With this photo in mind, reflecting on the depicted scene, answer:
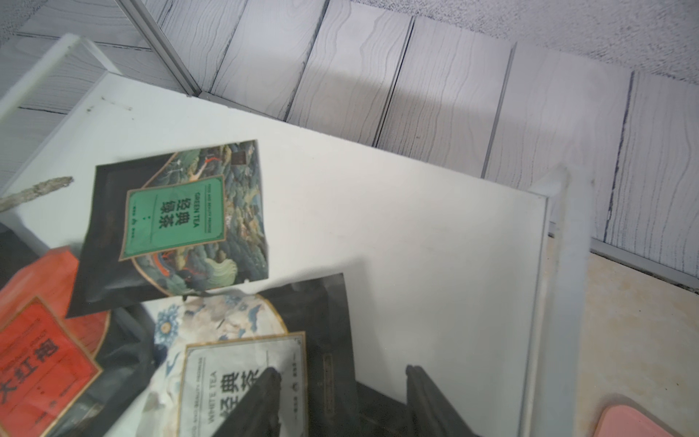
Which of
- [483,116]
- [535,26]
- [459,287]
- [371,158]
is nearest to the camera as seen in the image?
[459,287]

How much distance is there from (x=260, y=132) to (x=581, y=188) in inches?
6.21

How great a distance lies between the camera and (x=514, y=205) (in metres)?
0.12

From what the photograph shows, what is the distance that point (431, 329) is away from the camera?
0.11m

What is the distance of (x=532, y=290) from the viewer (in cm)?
10.8

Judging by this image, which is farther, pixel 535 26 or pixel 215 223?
pixel 535 26

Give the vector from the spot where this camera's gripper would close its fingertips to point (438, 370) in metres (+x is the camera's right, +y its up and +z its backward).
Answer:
(0.038, -0.002, -0.006)

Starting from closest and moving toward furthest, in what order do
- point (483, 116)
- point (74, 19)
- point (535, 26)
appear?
1. point (535, 26)
2. point (483, 116)
3. point (74, 19)

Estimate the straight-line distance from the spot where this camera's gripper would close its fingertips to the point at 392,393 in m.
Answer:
0.02

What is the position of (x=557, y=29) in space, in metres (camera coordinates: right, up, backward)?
(0.228, 0.203, -0.263)

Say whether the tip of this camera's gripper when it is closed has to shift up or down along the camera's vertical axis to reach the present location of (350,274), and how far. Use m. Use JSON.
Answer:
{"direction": "up", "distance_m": 0.032}

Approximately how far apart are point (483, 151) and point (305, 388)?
436mm

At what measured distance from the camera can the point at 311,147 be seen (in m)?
0.14

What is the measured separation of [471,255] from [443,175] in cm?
4.2

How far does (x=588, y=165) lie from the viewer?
35.5 centimetres

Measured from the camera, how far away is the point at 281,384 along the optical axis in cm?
9.3

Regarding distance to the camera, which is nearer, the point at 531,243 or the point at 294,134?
the point at 531,243

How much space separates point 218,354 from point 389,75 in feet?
1.31

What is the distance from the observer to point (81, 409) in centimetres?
10.3

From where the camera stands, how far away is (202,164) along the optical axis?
0.452 feet

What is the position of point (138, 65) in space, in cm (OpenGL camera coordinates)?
(-43.2, 32.6, -51.2)

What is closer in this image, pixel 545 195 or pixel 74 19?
pixel 545 195

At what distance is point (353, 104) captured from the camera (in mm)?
440

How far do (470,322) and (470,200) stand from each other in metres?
0.06

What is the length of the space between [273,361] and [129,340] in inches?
2.80

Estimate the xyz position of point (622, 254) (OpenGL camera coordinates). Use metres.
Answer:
(0.495, -0.036, -0.436)

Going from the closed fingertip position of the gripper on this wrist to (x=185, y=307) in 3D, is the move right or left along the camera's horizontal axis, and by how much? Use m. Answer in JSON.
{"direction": "left", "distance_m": 0.074}
